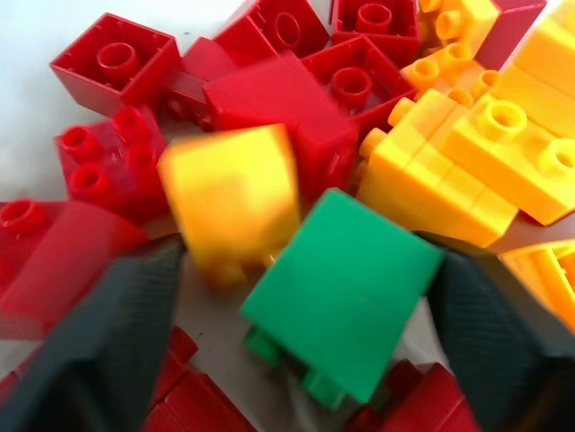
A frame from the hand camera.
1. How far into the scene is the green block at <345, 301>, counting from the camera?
0.080 meters.
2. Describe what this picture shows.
Red and yellow toy building bricks are scattered on a pale surface, with a green brick near two dark, blurry gripper fingers in the foreground.
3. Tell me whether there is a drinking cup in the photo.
No, there is no drinking cup in the photo.
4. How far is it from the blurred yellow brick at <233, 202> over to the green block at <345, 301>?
0.036 meters.
